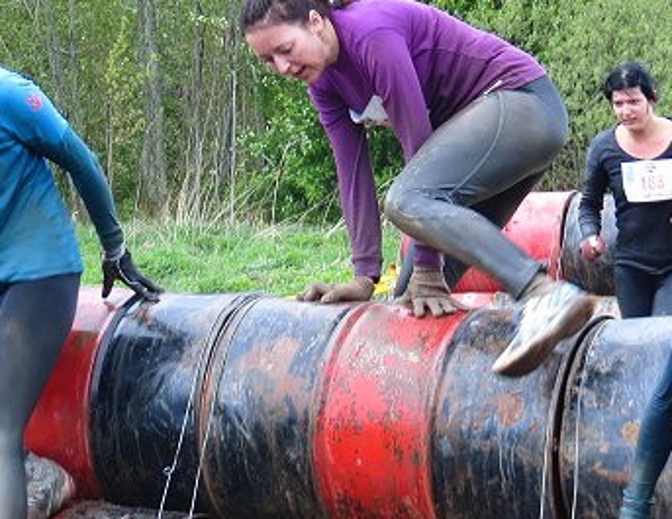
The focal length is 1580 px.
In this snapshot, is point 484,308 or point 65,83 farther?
point 65,83

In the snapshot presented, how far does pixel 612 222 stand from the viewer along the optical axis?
1008 centimetres

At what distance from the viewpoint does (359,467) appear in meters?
5.01

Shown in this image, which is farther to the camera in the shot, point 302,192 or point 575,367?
point 302,192

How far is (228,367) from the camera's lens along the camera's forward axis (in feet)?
17.3

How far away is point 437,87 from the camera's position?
5.25 m

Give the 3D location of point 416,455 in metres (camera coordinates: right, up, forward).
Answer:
(0.25, -0.61, 4.93)

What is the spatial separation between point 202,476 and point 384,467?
0.66m

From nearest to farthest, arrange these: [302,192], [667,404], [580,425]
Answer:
[667,404], [580,425], [302,192]

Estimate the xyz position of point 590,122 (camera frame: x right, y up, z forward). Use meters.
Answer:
(2.64, 1.42, 16.28)

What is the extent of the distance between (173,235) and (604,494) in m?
11.7

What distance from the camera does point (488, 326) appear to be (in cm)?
506

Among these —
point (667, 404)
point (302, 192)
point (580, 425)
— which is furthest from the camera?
point (302, 192)

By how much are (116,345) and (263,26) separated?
126 centimetres

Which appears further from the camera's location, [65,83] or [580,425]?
[65,83]

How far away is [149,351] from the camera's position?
17.9 feet

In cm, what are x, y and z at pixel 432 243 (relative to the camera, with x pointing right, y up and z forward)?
(31, 5, 506)

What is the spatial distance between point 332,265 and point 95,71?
8.40 metres

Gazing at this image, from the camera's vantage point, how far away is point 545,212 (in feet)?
34.6

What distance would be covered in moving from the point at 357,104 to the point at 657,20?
11975 millimetres

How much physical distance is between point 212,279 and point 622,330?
8483mm

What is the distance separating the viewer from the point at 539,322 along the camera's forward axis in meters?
4.71

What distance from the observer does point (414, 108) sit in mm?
5051
